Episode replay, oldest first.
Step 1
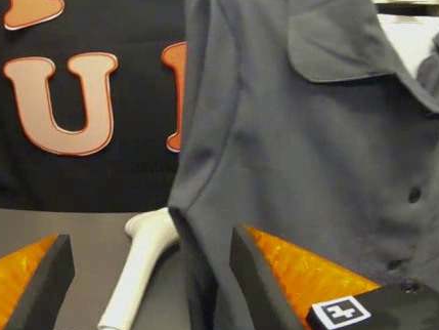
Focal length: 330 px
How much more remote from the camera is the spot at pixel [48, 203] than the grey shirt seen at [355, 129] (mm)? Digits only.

785

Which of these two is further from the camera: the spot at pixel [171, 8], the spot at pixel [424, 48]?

spot at pixel [171, 8]

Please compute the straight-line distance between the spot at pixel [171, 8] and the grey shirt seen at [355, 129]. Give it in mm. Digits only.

737

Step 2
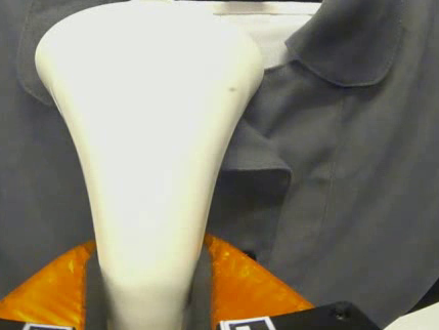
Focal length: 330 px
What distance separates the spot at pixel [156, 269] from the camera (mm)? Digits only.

113

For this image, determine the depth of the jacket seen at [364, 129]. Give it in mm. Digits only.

211

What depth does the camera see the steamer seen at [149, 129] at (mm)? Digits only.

113

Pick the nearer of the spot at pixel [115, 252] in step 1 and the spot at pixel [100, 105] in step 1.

spot at pixel [115, 252] in step 1

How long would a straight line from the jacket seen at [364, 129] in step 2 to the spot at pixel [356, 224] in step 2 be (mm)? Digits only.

83

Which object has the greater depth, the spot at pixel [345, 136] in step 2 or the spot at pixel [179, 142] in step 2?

spot at pixel [345, 136] in step 2

